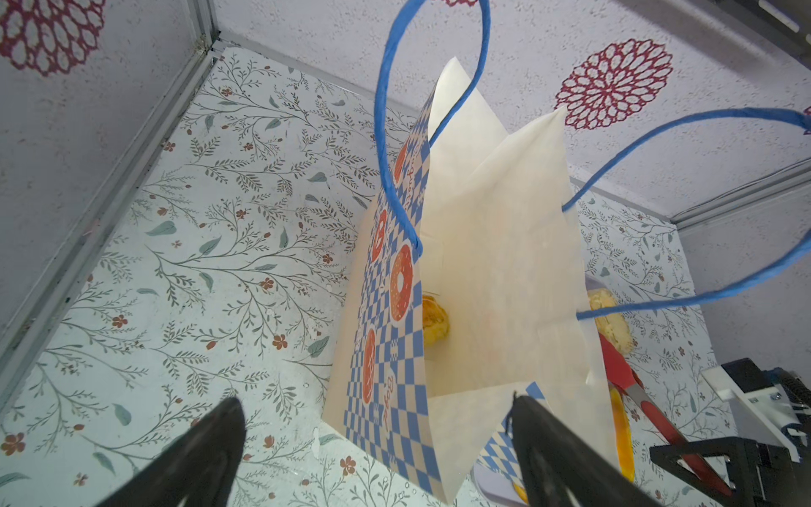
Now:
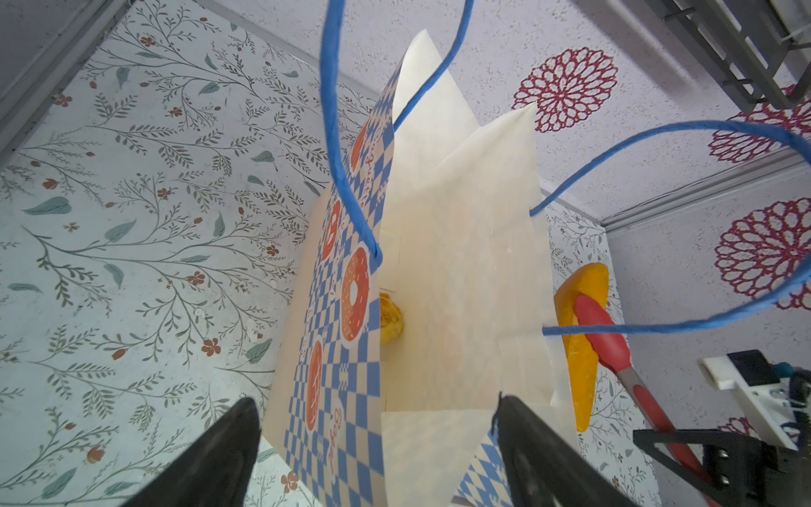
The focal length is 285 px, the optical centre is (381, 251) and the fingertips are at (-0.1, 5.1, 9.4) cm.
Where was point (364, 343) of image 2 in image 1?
[410, 319]
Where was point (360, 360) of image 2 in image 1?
[407, 333]
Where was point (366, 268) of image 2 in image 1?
[410, 259]
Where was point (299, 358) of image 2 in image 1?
[354, 348]
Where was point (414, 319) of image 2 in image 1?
[458, 318]
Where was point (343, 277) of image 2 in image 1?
[391, 272]
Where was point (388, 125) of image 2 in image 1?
[425, 142]
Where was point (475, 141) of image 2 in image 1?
[507, 147]
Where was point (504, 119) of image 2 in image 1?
[535, 124]
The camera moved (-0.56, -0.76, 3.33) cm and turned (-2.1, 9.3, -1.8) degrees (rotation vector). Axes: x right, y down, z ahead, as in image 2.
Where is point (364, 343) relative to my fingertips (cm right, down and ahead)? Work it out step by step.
Same point in image 1: (410, 319)
Lens distortion: small
Corrected for the turn = (410, 319) rotated by (2.1, -9.3, 1.8) degrees = (362, 308)
Parallax in y = 308 - 343 = -35 px
Pixels from centre = 308 - 251 = 57 px
Depth = (focal length * move down - pixels from centre * move ahead) / parallax = (285 * (-0.76) - 57 * 3.33) / (-35) = (-216.6 - 189.81) / (-35) = -406.41 / (-35) = 11.6 cm
Right of the camera ≈ -0.7 cm
Down from the camera ≈ 3.5 cm
From the fingertips = (right, down, depth) - fingertips = (-0.7, 3.5, 11.6) - (-0.1, 5.1, 9.4) = (-0.6, -1.6, 2.2) cm
Between the fingers? no
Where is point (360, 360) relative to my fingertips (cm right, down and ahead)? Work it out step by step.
Same point in image 1: (407, 333)
Lens distortion: small
Corrected for the turn = (407, 333) rotated by (2.1, -9.3, 1.8) degrees = (358, 322)
Parallax in y = 322 - 360 = -38 px
Pixels from centre = 322 - 251 = 71 px
Depth = (focal length * move down - pixels from centre * move ahead) / parallax = (285 * (-0.76) - 71 * 3.33) / (-38) = (-216.6 - 236.43) / (-38) = -453.03 / (-38) = 11.9 cm
Right of the camera ≈ -0.9 cm
Down from the camera ≈ 4.3 cm
From the fingertips = (right, down, depth) - fingertips = (-0.9, 4.3, 11.9) - (-0.1, 5.1, 9.4) = (-0.8, -0.8, 2.5) cm
Between the fingers? no
